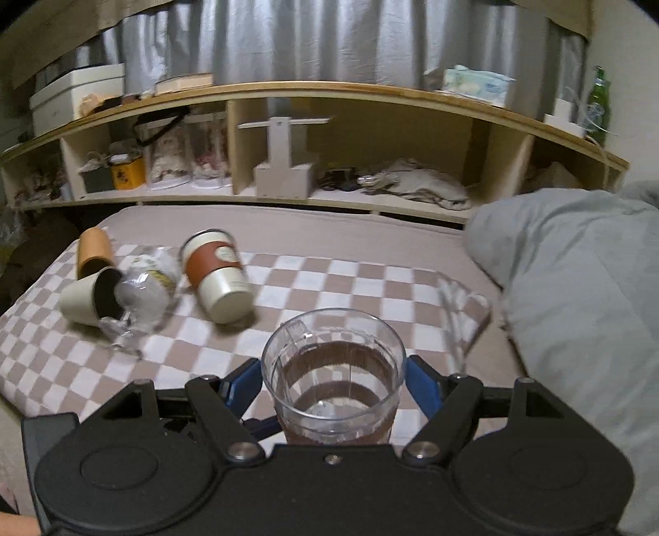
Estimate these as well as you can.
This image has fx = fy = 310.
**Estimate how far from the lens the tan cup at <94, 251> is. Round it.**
~35 centimetres

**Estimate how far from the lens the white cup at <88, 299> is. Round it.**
~28 centimetres

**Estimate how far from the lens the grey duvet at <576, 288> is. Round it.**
~32 centimetres

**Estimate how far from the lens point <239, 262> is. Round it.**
~36 centimetres

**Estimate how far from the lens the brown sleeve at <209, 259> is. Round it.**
~34 centimetres

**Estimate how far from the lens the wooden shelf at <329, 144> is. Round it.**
~85 centimetres

